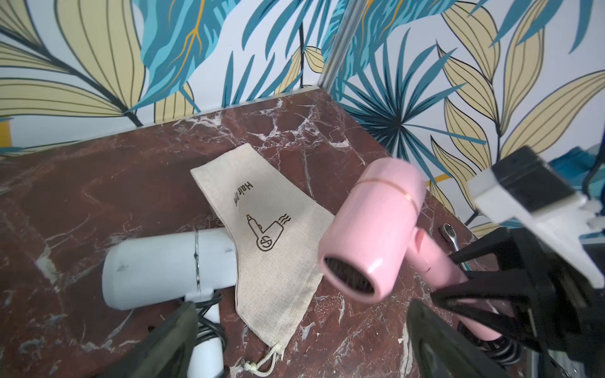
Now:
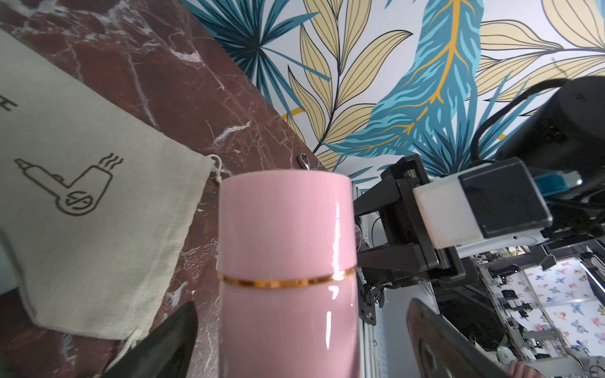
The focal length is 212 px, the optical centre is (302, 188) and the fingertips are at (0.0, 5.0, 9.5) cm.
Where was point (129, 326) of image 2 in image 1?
[274, 338]
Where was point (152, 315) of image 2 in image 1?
[288, 338]
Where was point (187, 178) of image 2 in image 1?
[325, 235]
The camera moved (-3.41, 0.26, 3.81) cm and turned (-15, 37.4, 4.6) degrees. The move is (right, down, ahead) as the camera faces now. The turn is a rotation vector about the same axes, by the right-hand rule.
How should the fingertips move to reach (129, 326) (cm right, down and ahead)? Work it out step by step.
In image 1: (274, 338)
Lens distortion: small, but non-square pixels can throw off triangulation
Depth ≈ 18.1 cm
Right of the camera ≈ -14.8 cm
Down from the camera ≈ 11.1 cm
Offset = (right, down, depth) − fingertips = (-14.8, 11.1, 18.1) − (0.0, 5.0, 9.5) = (-14.8, 6.1, 8.6) cm
Would closing now pinch that exact spot? no
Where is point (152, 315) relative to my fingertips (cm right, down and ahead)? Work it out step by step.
In image 1: (288, 338)
Lens distortion: small, but non-square pixels can throw off triangulation
Depth ≈ 19.3 cm
Right of the camera ≈ -13.6 cm
Down from the camera ≈ 10.9 cm
Offset = (right, down, depth) − fingertips = (-13.6, 10.9, 19.3) − (0.0, 5.0, 9.5) = (-13.6, 5.9, 9.8) cm
Would closing now pinch that exact spot? no
